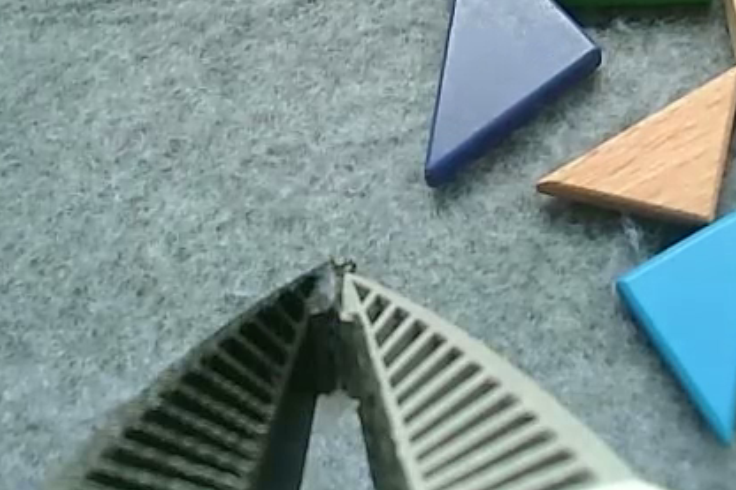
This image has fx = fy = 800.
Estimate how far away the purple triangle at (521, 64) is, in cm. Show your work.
Real size ≈ 3.1 cm
Opposite edges: (444, 51), (587, 75)
Size in pixels = √((587 - 444)² + (75 - 51)²) = 145 px
Distance from the camera = focal length · real size / size in pixels = 800 · 3.1 / 145 = 17.1 cm
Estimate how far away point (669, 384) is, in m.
0.15
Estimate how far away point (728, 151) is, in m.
0.16
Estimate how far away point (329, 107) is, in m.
0.19
